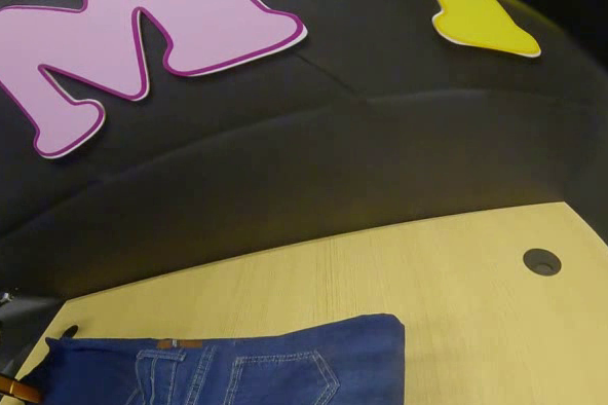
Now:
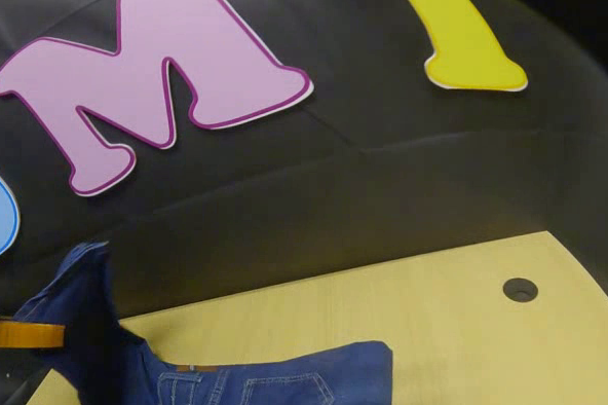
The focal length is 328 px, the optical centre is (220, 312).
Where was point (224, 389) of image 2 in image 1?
[210, 369]
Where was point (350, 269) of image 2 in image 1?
[351, 233]
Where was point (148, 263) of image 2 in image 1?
[126, 230]
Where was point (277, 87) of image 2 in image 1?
[265, 31]
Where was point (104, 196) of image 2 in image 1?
[72, 157]
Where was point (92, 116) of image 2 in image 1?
[56, 73]
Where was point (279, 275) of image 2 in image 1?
[272, 240]
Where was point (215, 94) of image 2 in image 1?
[192, 39]
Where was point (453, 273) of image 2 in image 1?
[466, 241]
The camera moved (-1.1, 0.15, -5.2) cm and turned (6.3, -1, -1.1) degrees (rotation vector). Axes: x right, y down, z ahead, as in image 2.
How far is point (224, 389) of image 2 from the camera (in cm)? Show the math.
Match in image 1: (210, 369)
Lens distortion: too large to triangulate
Depth ≈ 39.5 cm
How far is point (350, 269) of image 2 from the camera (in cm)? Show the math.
Match in image 1: (351, 233)
Lens distortion: too large to triangulate
Depth ≈ 49.4 cm
